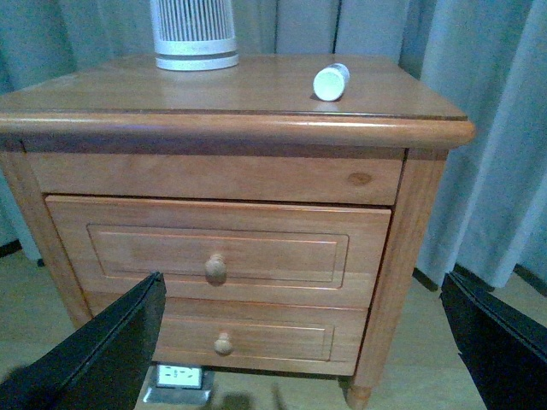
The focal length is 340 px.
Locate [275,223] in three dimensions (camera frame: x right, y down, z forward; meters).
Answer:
(0.002, 0.015, 0.369)

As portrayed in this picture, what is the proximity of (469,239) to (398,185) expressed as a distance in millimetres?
585

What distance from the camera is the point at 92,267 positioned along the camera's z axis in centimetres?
42.6

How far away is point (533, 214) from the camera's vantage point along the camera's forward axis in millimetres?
685

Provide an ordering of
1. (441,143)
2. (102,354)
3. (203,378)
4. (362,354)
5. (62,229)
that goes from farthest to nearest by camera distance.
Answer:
1. (203,378)
2. (362,354)
3. (62,229)
4. (441,143)
5. (102,354)

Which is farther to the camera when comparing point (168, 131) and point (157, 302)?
point (168, 131)

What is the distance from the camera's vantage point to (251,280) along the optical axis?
41.9 centimetres

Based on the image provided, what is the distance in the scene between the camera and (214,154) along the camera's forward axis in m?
0.33

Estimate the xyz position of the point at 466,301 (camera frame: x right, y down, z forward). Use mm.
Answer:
(51, 25, 89)

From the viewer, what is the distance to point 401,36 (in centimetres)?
64.1

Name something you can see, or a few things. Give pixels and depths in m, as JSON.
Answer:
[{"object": "white slatted cone", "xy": [192, 33], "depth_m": 0.476}, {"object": "nightstand", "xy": [255, 129], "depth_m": 0.302}, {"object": "medicine bottle", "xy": [330, 82], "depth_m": 0.325}]

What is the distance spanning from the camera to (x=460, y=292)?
92mm

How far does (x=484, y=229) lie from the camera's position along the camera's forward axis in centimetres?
77.4

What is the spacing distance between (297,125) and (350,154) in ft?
0.20

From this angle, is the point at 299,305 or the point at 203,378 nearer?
the point at 299,305

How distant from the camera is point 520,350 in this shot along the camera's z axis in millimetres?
73

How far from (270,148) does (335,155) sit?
0.06 m

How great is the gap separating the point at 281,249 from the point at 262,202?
6.3cm
